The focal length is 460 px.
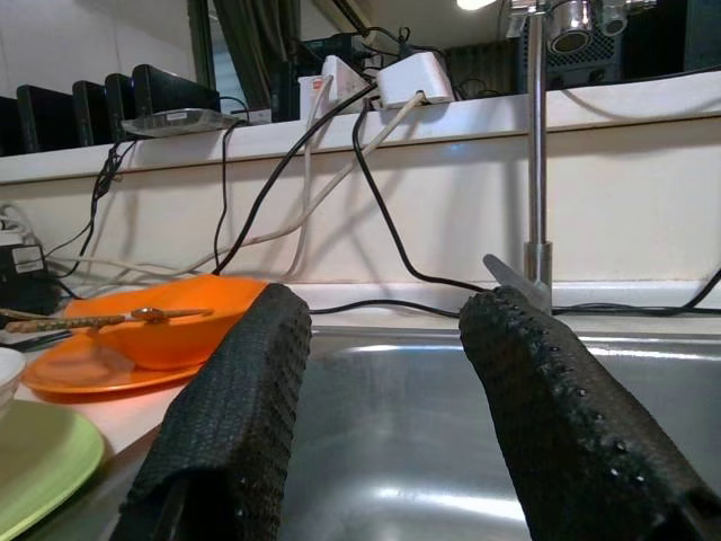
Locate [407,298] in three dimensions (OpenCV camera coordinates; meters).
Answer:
(0.057, 0.037, 0.541)

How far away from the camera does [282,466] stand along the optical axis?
7.4 cm

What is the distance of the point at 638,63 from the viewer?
1.630 feet

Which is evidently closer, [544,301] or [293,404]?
[293,404]

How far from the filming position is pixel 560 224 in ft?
1.584

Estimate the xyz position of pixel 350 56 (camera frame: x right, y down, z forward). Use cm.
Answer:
(-1.1, -25.8, 54.9)

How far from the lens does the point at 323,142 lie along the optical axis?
519 millimetres

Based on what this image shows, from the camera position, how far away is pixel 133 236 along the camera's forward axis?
0.665 meters

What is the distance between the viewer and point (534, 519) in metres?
0.075

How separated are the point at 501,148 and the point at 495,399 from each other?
0.445m

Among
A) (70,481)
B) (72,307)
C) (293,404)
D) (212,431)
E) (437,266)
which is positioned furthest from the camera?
(437,266)

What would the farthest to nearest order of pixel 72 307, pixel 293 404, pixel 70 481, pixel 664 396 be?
1. pixel 72 307
2. pixel 664 396
3. pixel 70 481
4. pixel 293 404

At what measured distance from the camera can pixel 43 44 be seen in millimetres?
902

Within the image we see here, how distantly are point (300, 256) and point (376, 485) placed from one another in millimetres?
282

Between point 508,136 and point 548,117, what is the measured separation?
4.8cm

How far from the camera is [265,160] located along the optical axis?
22.08 inches

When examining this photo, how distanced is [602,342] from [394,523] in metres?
0.261

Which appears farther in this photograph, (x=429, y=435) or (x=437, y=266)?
(x=437, y=266)

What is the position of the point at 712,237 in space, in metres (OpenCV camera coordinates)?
(0.352, -0.031, 0.447)

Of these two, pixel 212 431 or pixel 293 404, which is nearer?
pixel 212 431

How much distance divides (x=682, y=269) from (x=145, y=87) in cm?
71.3

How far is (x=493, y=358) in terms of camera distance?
0.092 meters

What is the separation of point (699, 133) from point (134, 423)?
0.554 metres
